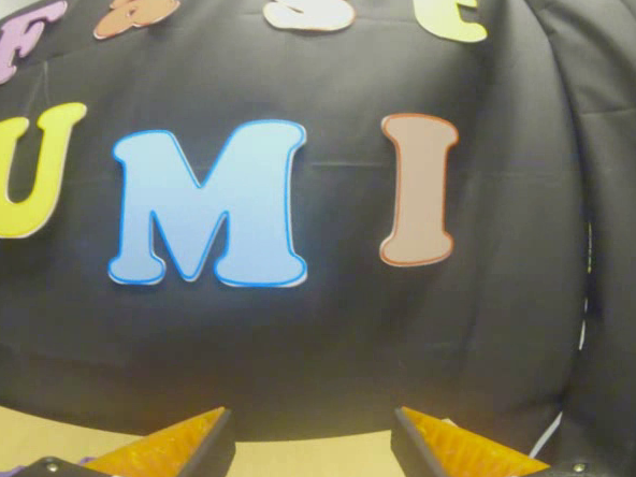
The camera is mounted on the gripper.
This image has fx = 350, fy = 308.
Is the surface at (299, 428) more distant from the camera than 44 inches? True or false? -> False
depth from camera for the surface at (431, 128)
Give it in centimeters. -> ~57.6 centimeters
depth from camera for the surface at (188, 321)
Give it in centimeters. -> ~52.1 centimeters
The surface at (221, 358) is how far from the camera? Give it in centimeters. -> ~53.2 centimeters
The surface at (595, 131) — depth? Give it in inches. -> ~20.6 inches
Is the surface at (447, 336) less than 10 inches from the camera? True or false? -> False
